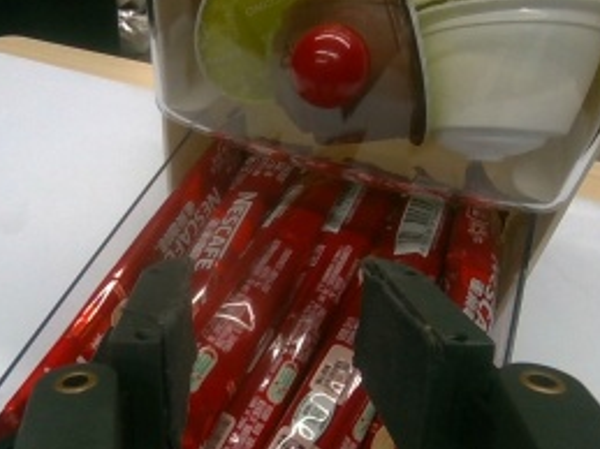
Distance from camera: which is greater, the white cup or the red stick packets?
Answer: The red stick packets.
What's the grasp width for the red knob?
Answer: 1.7 cm.
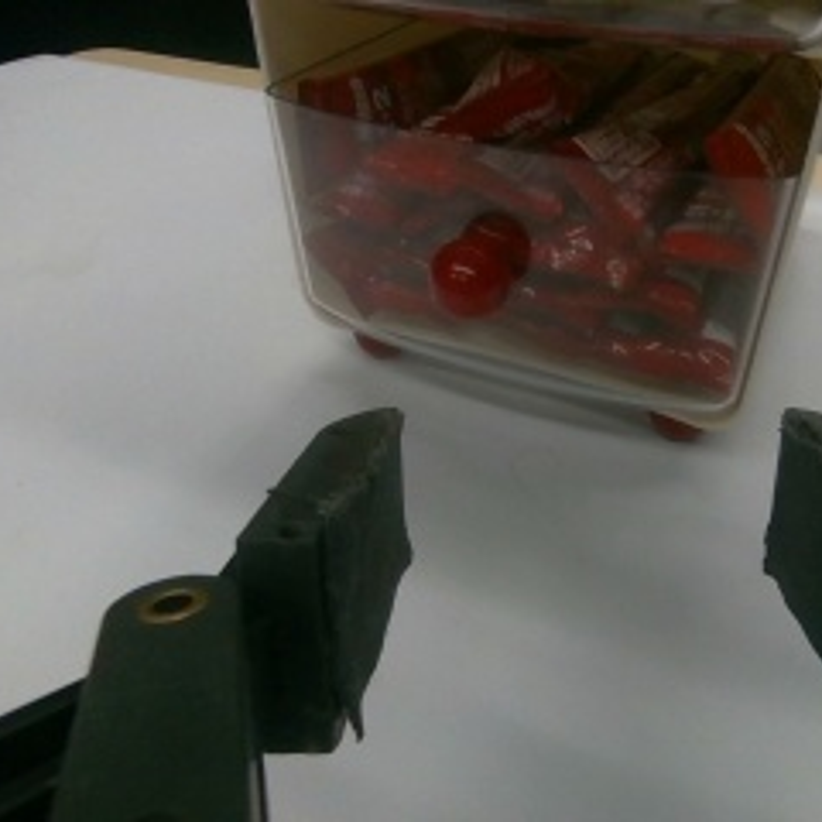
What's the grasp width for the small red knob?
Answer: 1.7 cm.
